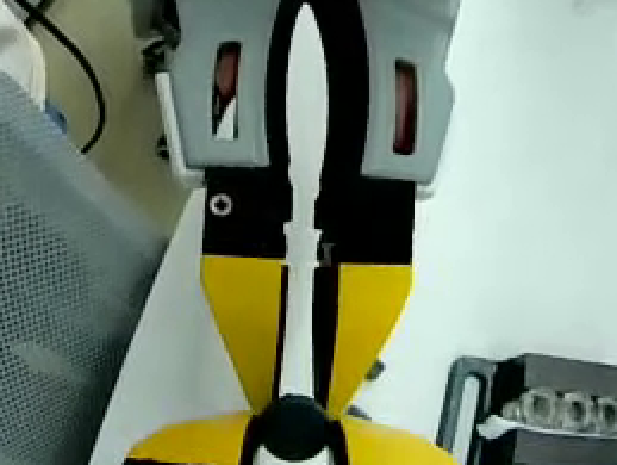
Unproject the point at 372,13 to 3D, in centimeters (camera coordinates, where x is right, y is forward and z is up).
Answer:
(1.8, 12.9, 6.0)

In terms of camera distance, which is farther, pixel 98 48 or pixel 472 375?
pixel 98 48

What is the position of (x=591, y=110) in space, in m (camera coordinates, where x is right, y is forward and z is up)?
(0.251, 0.385, 0.100)

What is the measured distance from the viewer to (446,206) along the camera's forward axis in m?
0.336

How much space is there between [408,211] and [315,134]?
234 mm

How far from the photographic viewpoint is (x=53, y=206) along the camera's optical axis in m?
0.253

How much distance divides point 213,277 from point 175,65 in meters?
0.056

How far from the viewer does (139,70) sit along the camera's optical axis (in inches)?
53.49

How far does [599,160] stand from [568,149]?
3.0 centimetres

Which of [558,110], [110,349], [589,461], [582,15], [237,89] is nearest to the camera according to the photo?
[237,89]

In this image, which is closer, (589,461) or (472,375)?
(589,461)

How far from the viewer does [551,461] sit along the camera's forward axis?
0.723ft

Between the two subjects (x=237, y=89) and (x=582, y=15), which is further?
(x=582, y=15)

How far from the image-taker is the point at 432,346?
0.291m

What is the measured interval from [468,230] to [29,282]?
0.274m

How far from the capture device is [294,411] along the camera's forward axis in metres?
0.125

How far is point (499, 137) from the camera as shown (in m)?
0.366

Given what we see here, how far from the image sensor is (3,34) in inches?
8.52

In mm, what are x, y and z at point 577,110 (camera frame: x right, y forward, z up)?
(234, 383, 98)

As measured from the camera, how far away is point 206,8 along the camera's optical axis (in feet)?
0.402

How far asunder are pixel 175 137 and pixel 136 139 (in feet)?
3.992

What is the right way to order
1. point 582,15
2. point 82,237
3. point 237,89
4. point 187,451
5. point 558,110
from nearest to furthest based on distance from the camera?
point 187,451
point 237,89
point 82,237
point 558,110
point 582,15

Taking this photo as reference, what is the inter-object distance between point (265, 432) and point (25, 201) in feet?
0.631
